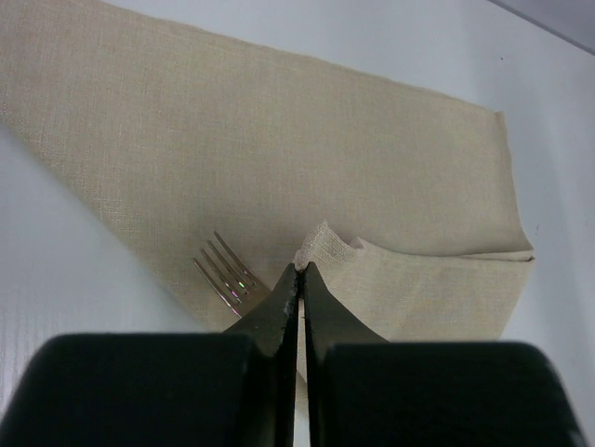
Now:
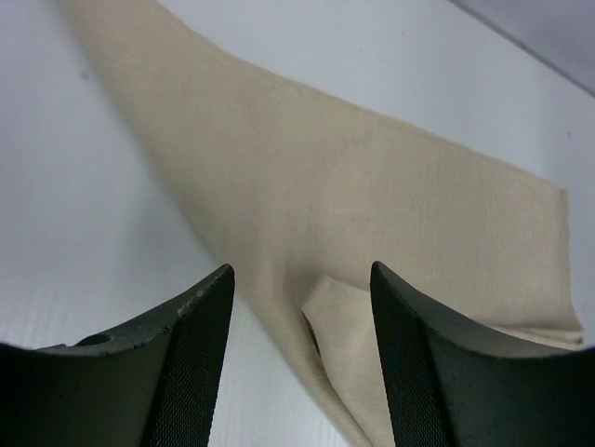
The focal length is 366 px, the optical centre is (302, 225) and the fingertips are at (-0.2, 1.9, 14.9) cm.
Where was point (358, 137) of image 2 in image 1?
[252, 74]
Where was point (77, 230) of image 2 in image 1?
out of view
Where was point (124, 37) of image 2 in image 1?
out of view
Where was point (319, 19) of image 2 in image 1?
out of view
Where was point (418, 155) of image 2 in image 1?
[328, 88]
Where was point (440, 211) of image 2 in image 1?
[360, 145]
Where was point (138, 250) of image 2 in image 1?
out of view
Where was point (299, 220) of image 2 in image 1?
[190, 166]
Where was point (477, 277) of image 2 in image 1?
[411, 210]
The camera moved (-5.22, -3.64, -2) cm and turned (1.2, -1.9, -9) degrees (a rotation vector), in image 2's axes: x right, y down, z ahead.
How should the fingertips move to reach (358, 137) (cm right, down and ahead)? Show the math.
Same point in image 1: (252, 74)
Lens distortion: small
Corrected for the turn = (252, 74) rotated by (-1.2, 1.9, 9) degrees = (288, 78)
Disparity in x = 288 − 358 = -70 px
Pixels from centre = 288 − 302 = -14 px
Depth = (focal length × move right − pixels from centre × move ahead) ÷ disparity = (366 × (-5.22) − (-14) × (-2)) ÷ (-70) = (-1910.52 − 28) ÷ (-70) = -1938.52 ÷ (-70) = 27.7 cm
Right of the camera = (x − centre x) × depth ÷ focal length = (358 − 302) × 27.7 ÷ 366 = 4.2 cm
Down from the camera = (y − centre y) × depth ÷ focal length = (137 − 225) × 27.7 ÷ 366 = -6.7 cm
Offset = (right, down, depth) − fingertips = (4.2, -6.7, 27.7) − (-0.2, 1.9, 14.9) = (4.4, -8.6, 12.8) cm
Would the fingertips close on that exact spot? no
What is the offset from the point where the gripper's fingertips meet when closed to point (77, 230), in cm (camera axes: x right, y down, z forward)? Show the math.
Same point in image 1: out of view, so can't triangulate
Estimated depth ≈ 17.9 cm
Right of the camera ≈ -11.2 cm
Down from the camera ≈ 0.3 cm
Offset = (right, down, depth) − fingertips = (-11.2, 0.3, 17.9) − (-0.2, 1.9, 14.9) = (-11.0, -1.6, 3.0) cm
Would the fingertips close on that exact spot? no
